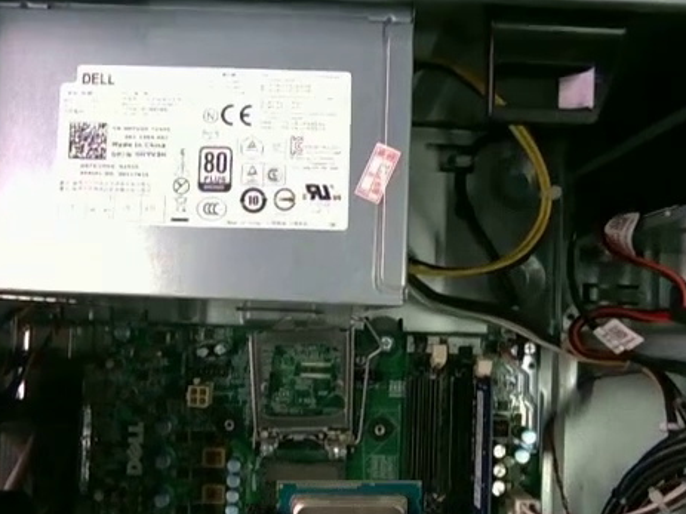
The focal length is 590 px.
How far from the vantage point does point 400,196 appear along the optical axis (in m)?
0.157

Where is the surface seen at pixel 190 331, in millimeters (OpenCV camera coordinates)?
(-77, 37, 289)

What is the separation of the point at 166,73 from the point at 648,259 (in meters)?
0.209

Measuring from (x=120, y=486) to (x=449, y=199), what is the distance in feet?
0.731

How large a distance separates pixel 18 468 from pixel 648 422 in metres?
0.301

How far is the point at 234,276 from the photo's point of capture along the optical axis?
153mm

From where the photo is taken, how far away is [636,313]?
0.247 meters

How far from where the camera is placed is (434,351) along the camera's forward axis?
0.904 ft

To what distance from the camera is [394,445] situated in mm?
289

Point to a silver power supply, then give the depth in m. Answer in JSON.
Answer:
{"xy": [169, 142], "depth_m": 0.155}

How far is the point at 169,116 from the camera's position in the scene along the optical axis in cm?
15.6

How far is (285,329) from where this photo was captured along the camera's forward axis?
292 millimetres

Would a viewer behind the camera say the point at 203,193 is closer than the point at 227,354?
Yes

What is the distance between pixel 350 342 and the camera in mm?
290

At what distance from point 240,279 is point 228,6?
73mm

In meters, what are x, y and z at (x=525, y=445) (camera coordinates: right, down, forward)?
(0.090, 0.093, 0.287)

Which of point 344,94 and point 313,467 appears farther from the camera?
point 313,467

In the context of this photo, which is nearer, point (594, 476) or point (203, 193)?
point (203, 193)
